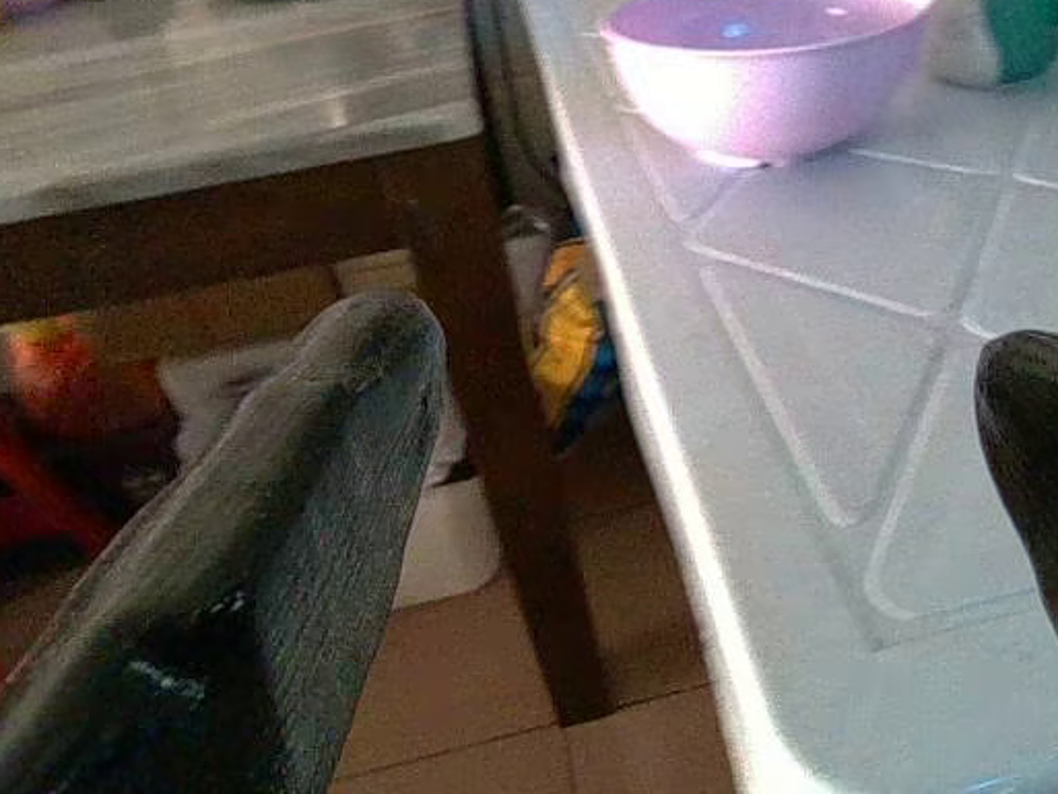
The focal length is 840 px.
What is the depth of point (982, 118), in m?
0.395
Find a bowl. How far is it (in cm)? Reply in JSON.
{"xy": [757, 67], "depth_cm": 31.4}
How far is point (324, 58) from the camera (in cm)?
60.8
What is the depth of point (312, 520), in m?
0.065
